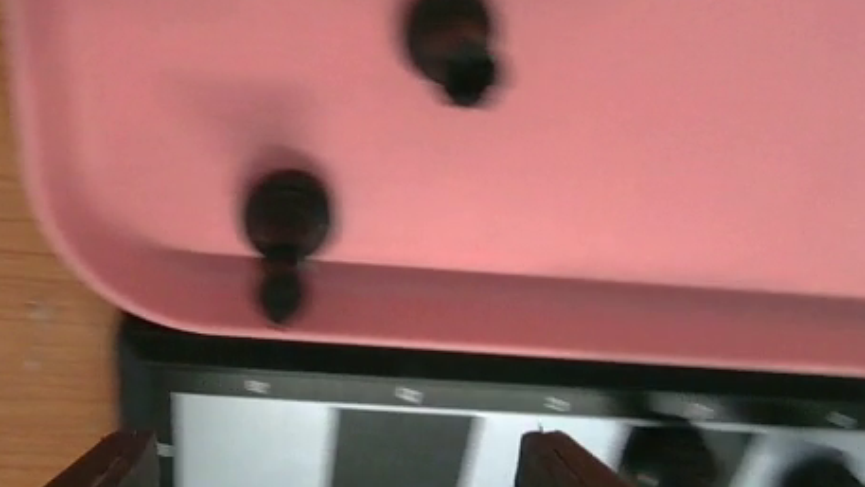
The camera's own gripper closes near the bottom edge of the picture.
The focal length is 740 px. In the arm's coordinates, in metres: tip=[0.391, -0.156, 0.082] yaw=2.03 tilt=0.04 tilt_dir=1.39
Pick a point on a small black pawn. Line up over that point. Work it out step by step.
Small black pawn: pixel (286, 216)
Spot straight below the gripper: (330, 237)
Error right in the picture ≈ -0.009 m
Error up in the picture ≈ 0.010 m
Picture right, in the arm's axes = (cos(yaw), sin(yaw)) = (cos(2.03), sin(2.03)) = (-0.443, 0.896)
Picture up, in the arm's axes = (-sin(yaw), cos(yaw)) = (-0.896, -0.443)
Move = error right × picture right + error up × picture up = -0.009 × (-0.443, 0.896) + 0.010 × (-0.896, -0.443) = (-0.005, -0.012) m
Goal = tip + move = (0.391, -0.156) + (-0.005, -0.012) = (0.386, -0.168) m
Length of the move = √((-0.005)² + (-0.012)²) = 0.013 m
Already lined up (within 0.02 m)? 0.013 < 0.02, so yes
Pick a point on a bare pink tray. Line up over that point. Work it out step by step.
Bare pink tray: pixel (703, 177)
Spot straight below the gripper: (330, 237)
Error right in the picture ≈ 0.075 m
Error up in the picture ≈ 0.013 m
Picture right, in the arm's axes = (cos(yaw), sin(yaw)) = (cos(2.03), sin(2.03)) = (-0.443, 0.896)
Picture up, in the arm's axes = (-sin(yaw), cos(yaw)) = (-0.896, -0.443)
Move = error right × picture right + error up × picture up = 0.075 × (-0.443, 0.896) + 0.013 × (-0.896, -0.443) = (-0.045, 0.061) m
Goal = tip + move = (0.391, -0.156) + (-0.045, 0.061) = (0.346, -0.095) m
Length of the move = √((-0.045)² + 0.061²) = 0.076 m
Already lined up (within 0.02 m)? 0.076 ≥ 0.02, so no
